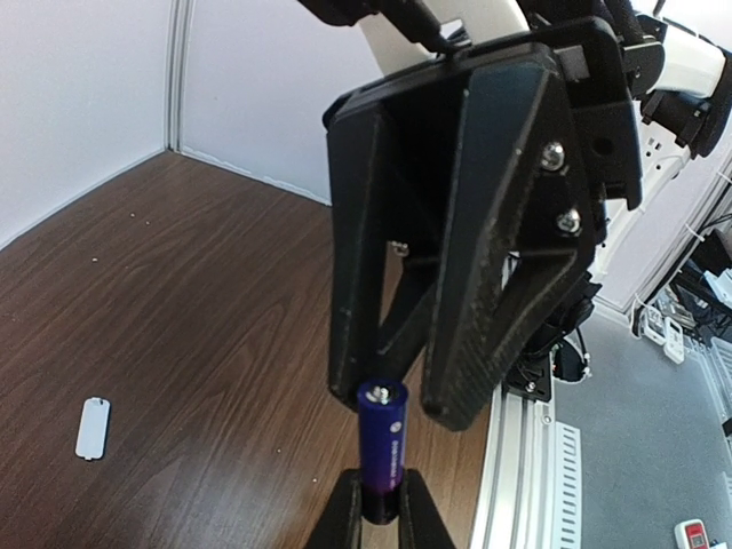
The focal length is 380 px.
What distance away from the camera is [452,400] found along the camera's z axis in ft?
0.210

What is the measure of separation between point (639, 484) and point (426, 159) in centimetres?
49.8

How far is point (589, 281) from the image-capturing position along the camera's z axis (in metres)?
0.390

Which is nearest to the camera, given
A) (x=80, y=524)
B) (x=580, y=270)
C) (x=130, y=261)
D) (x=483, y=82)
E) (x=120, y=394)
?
(x=483, y=82)

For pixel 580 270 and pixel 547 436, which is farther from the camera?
pixel 547 436

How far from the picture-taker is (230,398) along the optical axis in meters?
0.347

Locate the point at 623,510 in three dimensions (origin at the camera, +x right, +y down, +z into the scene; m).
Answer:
(0.290, 0.262, 0.333)

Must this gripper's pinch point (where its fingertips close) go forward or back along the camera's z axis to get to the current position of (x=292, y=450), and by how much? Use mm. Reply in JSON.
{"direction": "forward", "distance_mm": 233}

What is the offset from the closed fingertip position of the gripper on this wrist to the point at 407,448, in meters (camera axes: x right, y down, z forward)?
(0.031, 0.108, 0.264)

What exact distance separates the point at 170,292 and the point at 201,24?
1.831 ft

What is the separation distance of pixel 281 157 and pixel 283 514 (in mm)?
627

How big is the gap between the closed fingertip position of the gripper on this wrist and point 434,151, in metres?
0.095

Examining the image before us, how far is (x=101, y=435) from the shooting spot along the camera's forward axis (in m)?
0.272

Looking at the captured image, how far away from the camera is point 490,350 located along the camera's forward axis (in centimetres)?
7.4

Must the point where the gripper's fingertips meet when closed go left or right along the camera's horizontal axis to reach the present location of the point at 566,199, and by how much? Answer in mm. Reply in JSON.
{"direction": "right", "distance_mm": 47}

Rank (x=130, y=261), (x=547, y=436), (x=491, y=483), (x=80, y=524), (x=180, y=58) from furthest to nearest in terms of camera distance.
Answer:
(x=180, y=58), (x=130, y=261), (x=547, y=436), (x=491, y=483), (x=80, y=524)

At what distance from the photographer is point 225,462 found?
0.980 feet

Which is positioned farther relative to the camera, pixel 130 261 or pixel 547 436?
pixel 130 261

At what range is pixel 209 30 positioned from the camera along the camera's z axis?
0.593 meters

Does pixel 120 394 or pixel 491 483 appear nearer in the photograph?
pixel 120 394

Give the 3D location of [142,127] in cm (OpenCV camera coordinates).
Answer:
(-47.6, -32.4, 64.4)

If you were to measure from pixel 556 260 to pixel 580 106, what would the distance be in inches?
1.78

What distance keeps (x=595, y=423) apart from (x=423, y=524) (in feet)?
1.559

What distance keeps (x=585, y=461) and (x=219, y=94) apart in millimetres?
871

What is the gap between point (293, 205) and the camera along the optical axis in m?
0.633

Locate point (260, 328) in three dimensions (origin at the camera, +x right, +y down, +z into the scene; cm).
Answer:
(-13.1, 4.9, 42.3)

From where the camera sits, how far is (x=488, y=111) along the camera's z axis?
75 millimetres
